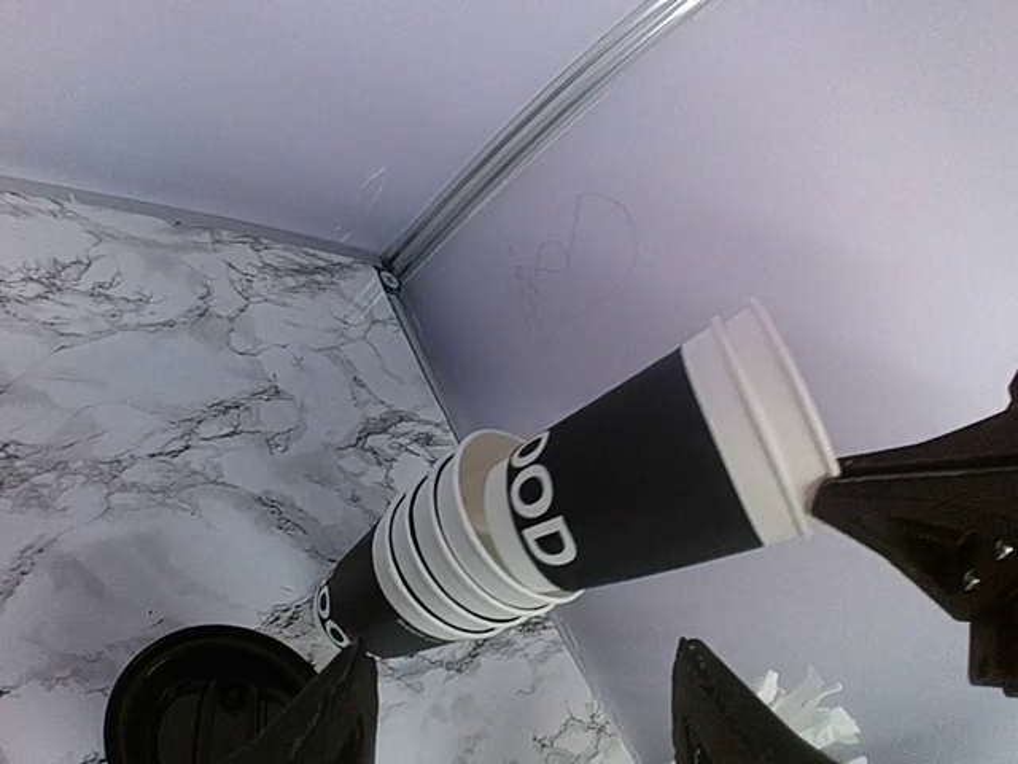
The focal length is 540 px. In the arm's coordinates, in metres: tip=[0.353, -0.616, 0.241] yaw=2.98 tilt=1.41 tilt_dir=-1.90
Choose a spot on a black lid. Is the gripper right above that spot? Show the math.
Black lid: pixel (196, 696)
Going straight down, the gripper lands at: (197, 756)
Gap right in the image: about -0.024 m
Gap up in the image: about 0.013 m
Image right, in the arm's axes = (cos(yaw), sin(yaw)) = (cos(2.98), sin(2.98)) = (-0.987, 0.161)
Image up, in the arm's axes = (-sin(yaw), cos(yaw)) = (-0.161, -0.987)
Move = gap right * image right + gap up * image up = -0.024 * (-0.987, 0.161) + 0.013 * (-0.161, -0.987) = (0.022, -0.017) m
New position = tip + move = (0.353, -0.616) + (0.022, -0.017) = (0.375, -0.633) m
Distance to move = sqrt(0.022^2 + (-0.017)^2) = 0.028 m
Lined up (within 0.02 m)? 0.028 >= 0.02, so no
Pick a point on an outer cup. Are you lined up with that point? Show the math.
Outer cup: pixel (485, 446)
Going straight down, the gripper lands at: (197, 756)
Gap right in the image: about 0.040 m
Gap up in the image: about 0.140 m
Image right, in the arm's axes = (cos(yaw), sin(yaw)) = (cos(2.98), sin(2.98)) = (-0.987, 0.161)
Image up, in the arm's axes = (-sin(yaw), cos(yaw)) = (-0.161, -0.987)
Move = gap right * image right + gap up * image up = 0.040 * (-0.987, 0.161) + 0.140 * (-0.161, -0.987) = (-0.062, -0.132) m
New position = tip + move = (0.353, -0.616) + (-0.062, -0.132) = (0.291, -0.748) m
Distance to move = sqrt((-0.062)^2 + (-0.132)^2) = 0.146 m
Lined up (within 0.02 m)? 0.146 >= 0.02, so no
